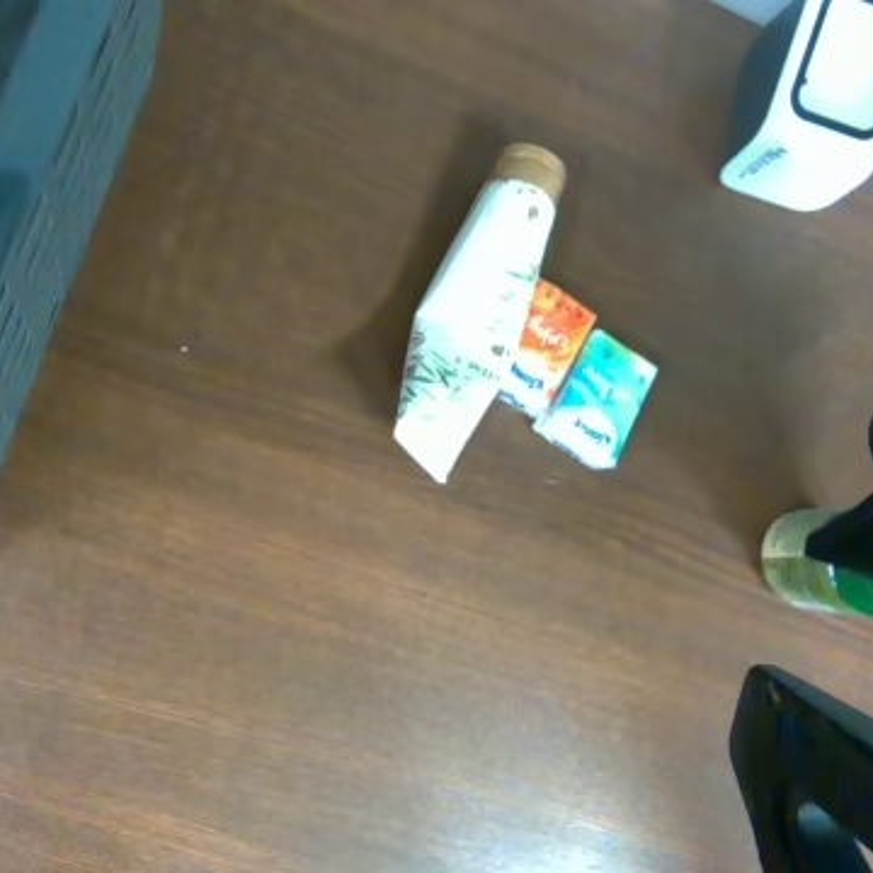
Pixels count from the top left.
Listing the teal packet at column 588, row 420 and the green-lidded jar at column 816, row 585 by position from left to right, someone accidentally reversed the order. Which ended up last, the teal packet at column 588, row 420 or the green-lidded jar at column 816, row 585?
the teal packet

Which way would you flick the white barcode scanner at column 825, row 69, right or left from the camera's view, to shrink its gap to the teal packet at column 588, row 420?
left

